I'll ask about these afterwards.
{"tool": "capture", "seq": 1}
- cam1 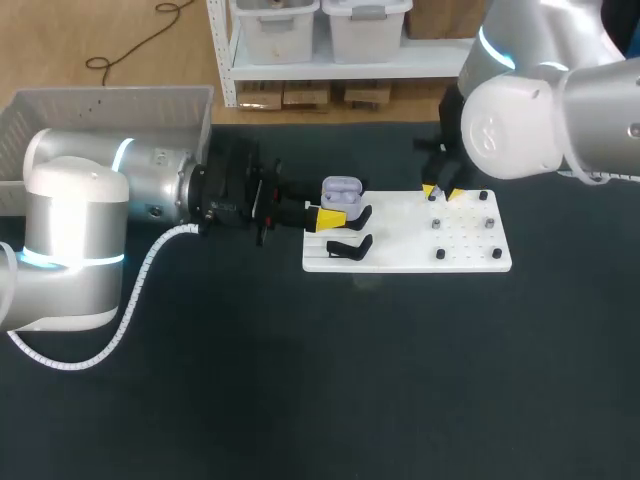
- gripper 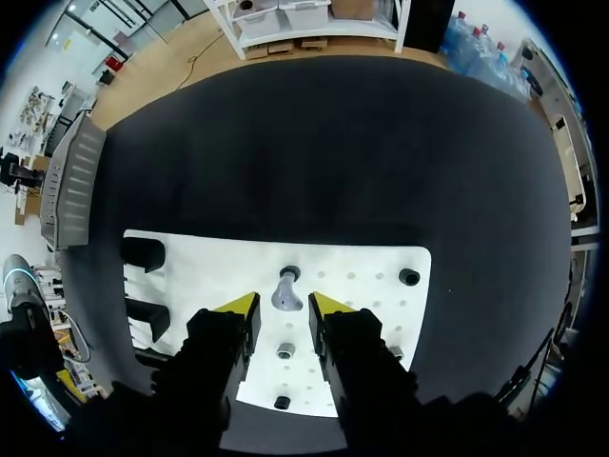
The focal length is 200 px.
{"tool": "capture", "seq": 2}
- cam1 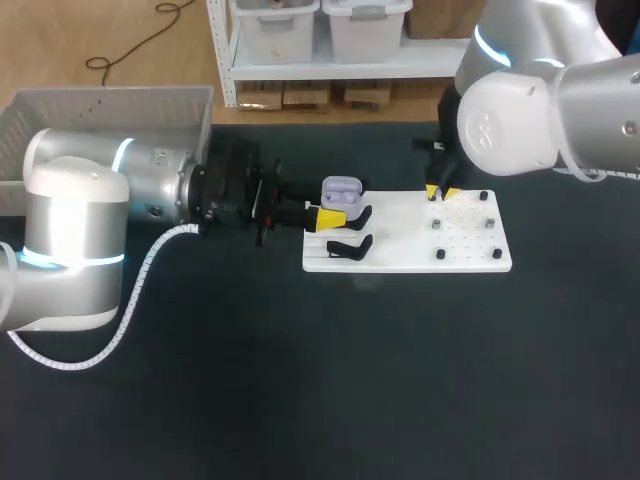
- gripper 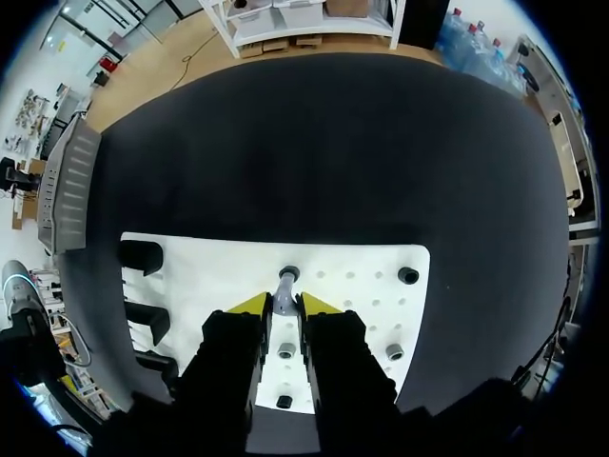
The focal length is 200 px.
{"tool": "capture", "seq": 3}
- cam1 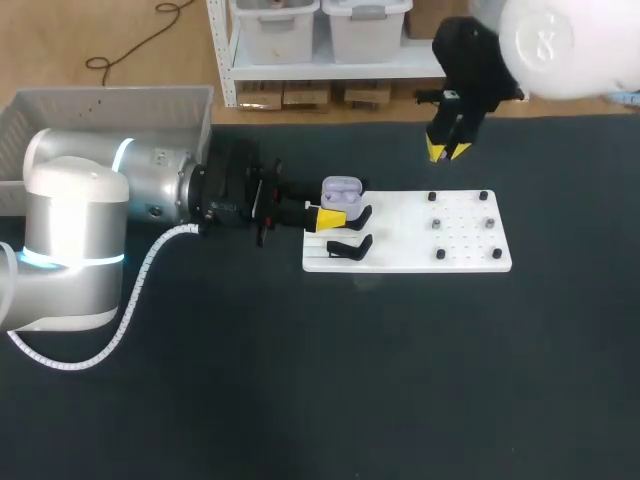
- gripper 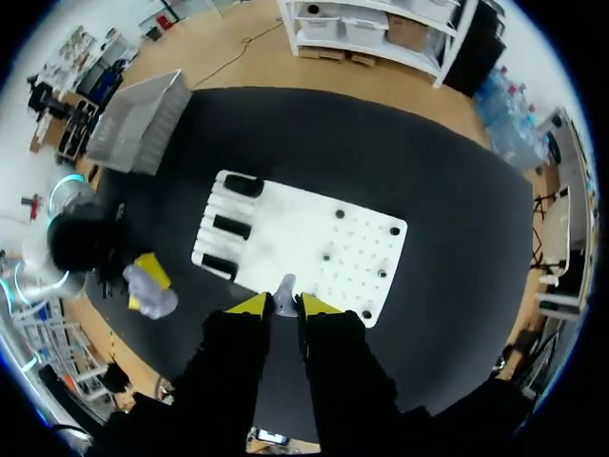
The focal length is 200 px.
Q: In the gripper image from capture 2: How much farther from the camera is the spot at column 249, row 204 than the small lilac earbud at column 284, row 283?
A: 1.5 in
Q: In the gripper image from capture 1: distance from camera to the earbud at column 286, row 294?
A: 4.0 in
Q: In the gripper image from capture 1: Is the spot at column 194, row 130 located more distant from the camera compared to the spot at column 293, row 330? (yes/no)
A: yes
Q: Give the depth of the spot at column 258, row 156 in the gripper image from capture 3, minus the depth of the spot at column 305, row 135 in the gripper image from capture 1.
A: 6.1 in
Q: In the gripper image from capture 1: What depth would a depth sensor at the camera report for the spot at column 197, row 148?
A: 6.6 in
